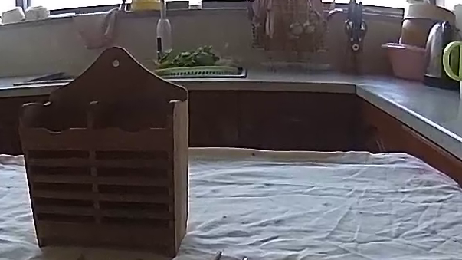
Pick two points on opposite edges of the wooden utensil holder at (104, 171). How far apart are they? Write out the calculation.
Actual size ≈ 19.2 cm
Opposite edges: (102, 247), (104, 50)
Size in pixels = √((104 - 102)² + (247 - 50)²) = 197 px
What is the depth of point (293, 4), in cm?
163.1
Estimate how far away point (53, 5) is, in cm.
212.2
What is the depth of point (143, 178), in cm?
41.0
